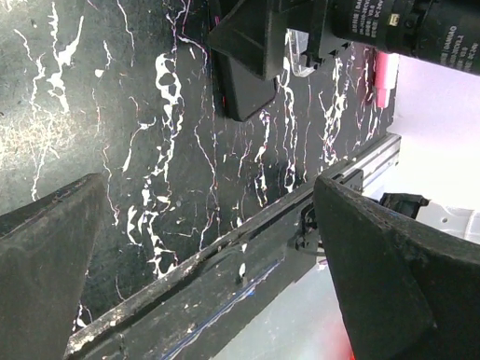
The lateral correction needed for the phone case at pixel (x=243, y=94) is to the right.
